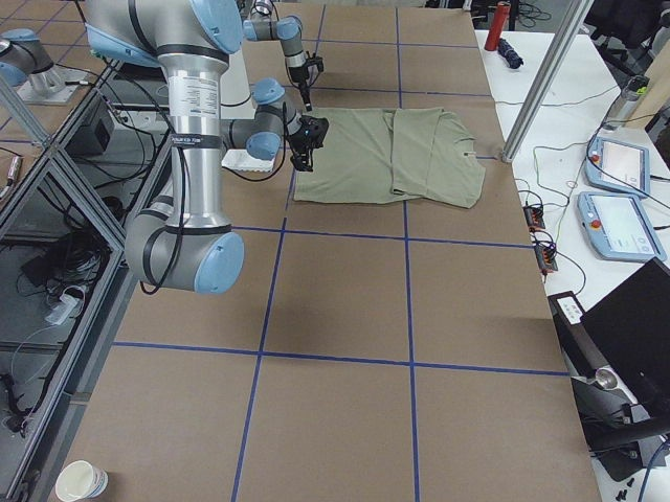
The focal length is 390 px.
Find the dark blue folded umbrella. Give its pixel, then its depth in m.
(507, 51), 2.016 m
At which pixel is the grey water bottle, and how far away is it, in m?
(634, 90), 1.579 m
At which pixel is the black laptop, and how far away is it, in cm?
(630, 325), 87.2 cm
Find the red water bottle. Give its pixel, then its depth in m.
(498, 25), 1.972 m
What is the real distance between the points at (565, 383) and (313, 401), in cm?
63.6
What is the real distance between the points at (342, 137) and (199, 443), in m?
1.134
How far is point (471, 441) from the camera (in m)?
0.901
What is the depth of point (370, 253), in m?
1.201
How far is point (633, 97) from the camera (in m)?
1.588
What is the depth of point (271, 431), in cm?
91.3
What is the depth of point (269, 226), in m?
1.264
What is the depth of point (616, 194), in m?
1.450
